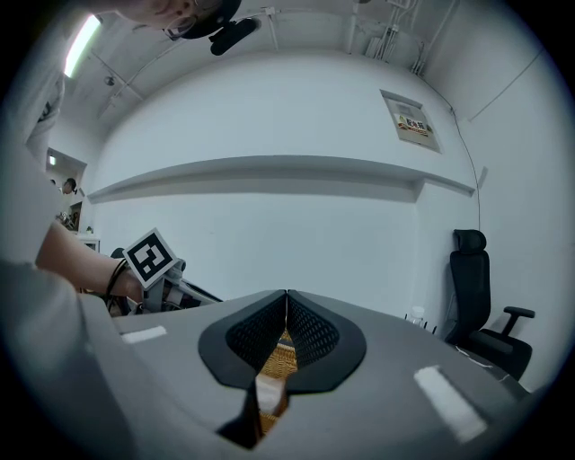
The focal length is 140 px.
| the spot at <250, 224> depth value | 30.9 inches |
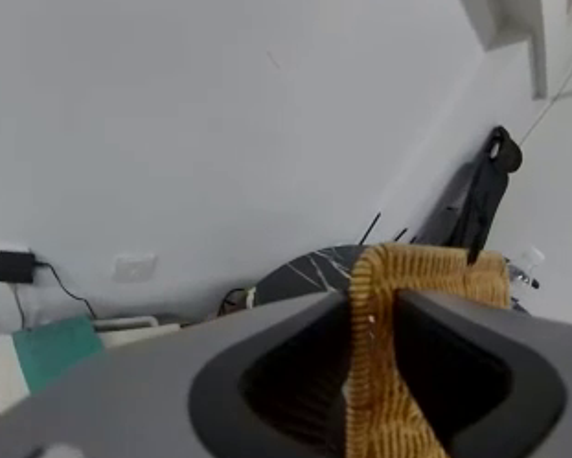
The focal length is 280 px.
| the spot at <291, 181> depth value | 27.6 inches |
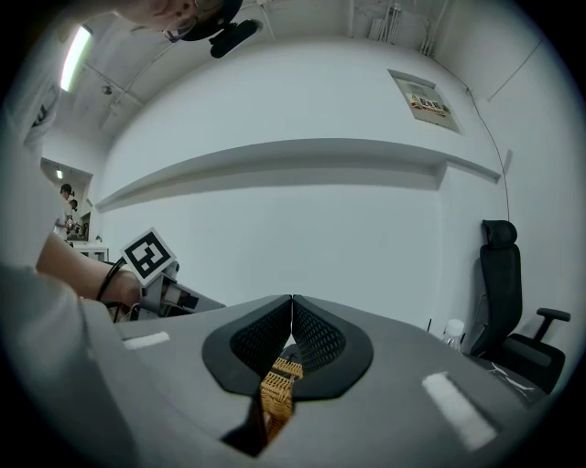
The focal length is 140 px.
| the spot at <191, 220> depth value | 30.9 inches |
